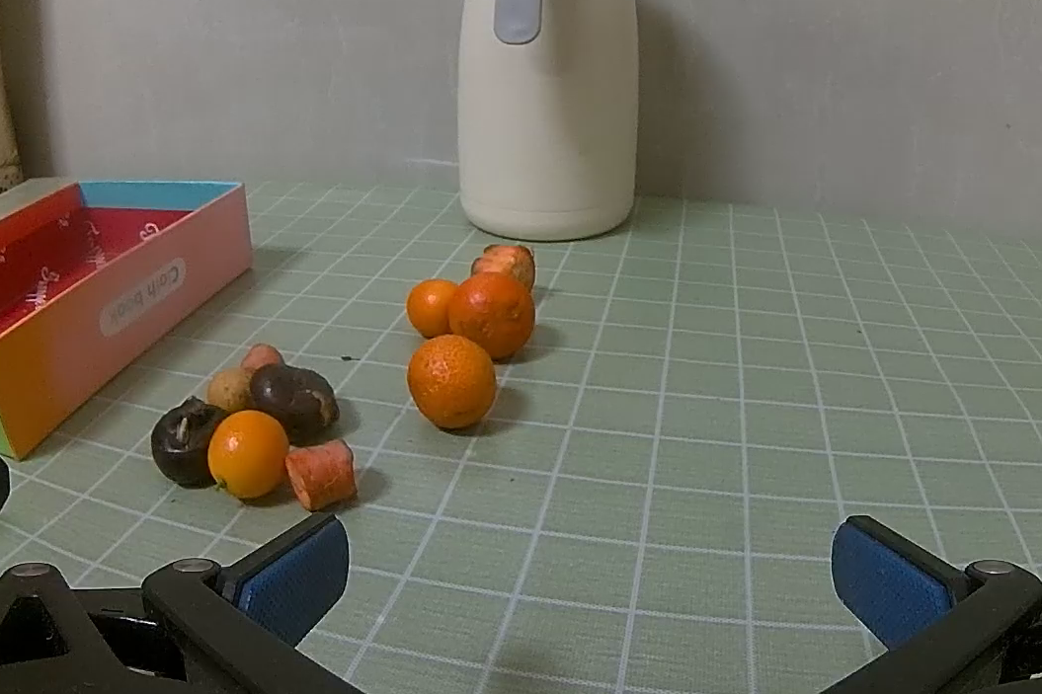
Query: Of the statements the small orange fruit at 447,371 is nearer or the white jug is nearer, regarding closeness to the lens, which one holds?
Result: the small orange fruit is nearer
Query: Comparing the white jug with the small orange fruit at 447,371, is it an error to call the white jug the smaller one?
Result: yes
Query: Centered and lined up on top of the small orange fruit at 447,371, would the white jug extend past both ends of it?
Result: yes
